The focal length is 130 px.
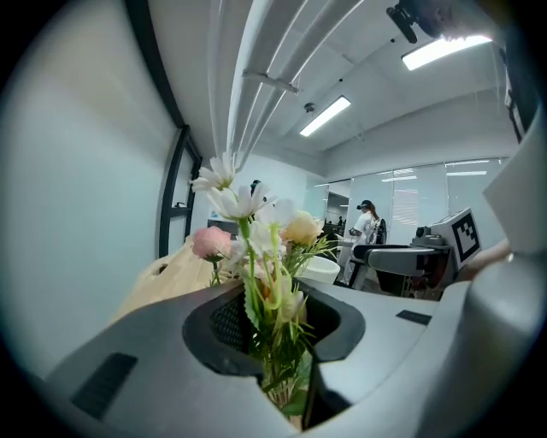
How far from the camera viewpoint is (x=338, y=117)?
2.34 metres

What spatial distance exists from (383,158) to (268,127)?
2973 mm

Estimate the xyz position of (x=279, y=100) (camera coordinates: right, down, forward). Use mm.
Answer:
(73, -1012, 907)

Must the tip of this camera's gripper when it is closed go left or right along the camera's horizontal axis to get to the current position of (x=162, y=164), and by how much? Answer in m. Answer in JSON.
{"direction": "left", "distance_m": 0.986}

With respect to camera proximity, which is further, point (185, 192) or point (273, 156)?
point (273, 156)

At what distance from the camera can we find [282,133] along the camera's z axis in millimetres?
3239

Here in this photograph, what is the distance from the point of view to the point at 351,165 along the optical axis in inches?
123.41

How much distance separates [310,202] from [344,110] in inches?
102.08

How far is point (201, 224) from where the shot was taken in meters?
2.00

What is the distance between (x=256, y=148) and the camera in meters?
3.26

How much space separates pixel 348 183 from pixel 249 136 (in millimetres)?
3286

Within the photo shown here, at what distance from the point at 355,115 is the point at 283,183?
2479 mm

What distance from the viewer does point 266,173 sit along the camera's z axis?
337.2cm

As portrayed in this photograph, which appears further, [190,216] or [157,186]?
[190,216]

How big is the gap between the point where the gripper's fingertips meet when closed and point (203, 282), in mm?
473

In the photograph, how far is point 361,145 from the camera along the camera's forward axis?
2779 millimetres

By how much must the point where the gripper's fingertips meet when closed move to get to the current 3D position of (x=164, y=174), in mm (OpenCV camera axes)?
(-1009, -442, 859)

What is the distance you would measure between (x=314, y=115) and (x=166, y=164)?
2972 millimetres

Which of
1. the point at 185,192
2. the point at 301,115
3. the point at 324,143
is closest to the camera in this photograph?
the point at 185,192

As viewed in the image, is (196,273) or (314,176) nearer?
(196,273)

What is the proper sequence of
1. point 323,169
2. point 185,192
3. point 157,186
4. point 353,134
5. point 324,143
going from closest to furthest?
1. point 157,186
2. point 185,192
3. point 353,134
4. point 324,143
5. point 323,169

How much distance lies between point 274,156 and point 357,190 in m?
2.44

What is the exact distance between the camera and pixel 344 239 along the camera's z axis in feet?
8.22

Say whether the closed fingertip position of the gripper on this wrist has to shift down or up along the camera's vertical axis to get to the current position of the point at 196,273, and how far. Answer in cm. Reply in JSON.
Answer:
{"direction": "down", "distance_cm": 19.9}

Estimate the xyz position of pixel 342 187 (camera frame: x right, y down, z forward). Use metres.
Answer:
(2.319, -0.913, 3.867)

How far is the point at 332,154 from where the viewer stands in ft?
12.53

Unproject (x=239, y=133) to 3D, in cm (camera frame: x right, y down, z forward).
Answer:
(-41.3, -107.2, 147.9)
